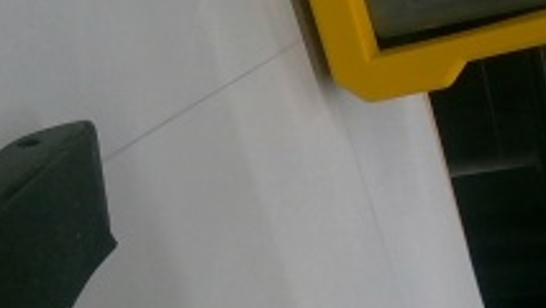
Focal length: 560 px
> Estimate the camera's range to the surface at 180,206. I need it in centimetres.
13.9 cm.
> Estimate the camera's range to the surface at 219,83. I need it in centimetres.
16.1 cm.
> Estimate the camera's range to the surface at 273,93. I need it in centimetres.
18.8 cm.
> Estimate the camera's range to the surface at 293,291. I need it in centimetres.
18.0 cm.
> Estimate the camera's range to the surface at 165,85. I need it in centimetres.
14.1 cm.
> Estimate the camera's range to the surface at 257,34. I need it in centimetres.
18.4 cm.
